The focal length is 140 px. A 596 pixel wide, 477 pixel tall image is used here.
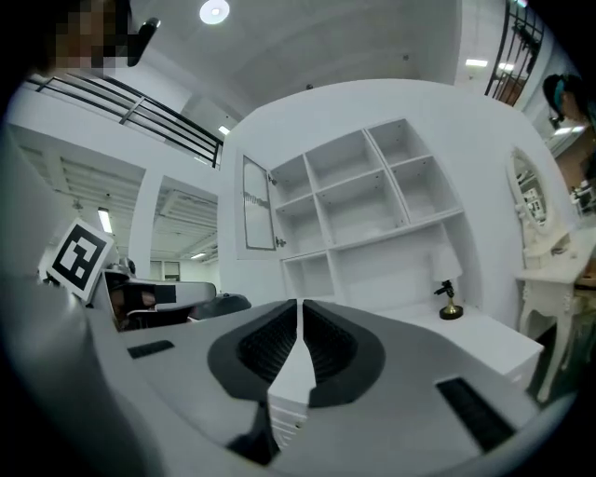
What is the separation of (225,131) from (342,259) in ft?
16.72

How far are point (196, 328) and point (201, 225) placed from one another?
3419mm

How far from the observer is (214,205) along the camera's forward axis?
2.12 meters

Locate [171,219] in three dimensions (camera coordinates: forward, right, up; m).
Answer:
(2.169, -2.484, 0.276)

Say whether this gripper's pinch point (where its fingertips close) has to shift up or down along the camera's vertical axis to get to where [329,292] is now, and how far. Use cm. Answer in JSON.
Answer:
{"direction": "down", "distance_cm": 33.4}

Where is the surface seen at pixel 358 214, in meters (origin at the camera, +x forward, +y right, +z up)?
(0.880, 0.388, 0.124)

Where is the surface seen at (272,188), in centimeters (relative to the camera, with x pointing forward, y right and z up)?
(93.7, -19.0, 31.1)

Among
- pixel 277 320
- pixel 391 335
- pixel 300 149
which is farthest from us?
pixel 300 149

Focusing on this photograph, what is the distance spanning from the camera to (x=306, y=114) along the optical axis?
1.28 m

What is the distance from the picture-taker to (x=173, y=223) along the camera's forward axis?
2320 millimetres

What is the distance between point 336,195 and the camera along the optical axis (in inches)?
32.93

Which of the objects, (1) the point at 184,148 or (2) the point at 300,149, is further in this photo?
(1) the point at 184,148

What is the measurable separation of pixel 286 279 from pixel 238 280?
0.81m

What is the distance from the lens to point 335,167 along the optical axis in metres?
1.00

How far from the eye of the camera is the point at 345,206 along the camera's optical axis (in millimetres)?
929

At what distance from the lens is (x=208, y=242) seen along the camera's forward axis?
374.2 centimetres

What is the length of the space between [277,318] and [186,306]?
0.11 m

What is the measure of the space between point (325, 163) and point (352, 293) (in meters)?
0.93

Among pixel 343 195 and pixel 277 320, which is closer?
pixel 277 320

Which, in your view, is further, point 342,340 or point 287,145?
point 287,145

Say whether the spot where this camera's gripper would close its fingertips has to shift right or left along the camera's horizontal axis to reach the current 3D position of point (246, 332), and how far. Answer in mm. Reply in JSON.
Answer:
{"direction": "left", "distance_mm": 20}

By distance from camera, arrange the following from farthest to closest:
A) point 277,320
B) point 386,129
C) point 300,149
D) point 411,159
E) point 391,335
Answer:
point 300,149, point 386,129, point 411,159, point 277,320, point 391,335

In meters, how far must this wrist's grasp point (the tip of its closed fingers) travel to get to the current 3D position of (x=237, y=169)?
0.76

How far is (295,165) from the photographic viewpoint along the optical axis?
3.133ft

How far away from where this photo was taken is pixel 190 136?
1.80 m

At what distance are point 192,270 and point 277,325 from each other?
682.2 cm

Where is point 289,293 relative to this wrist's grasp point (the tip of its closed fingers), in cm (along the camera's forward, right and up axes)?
(66.4, -5.5, -29.4)
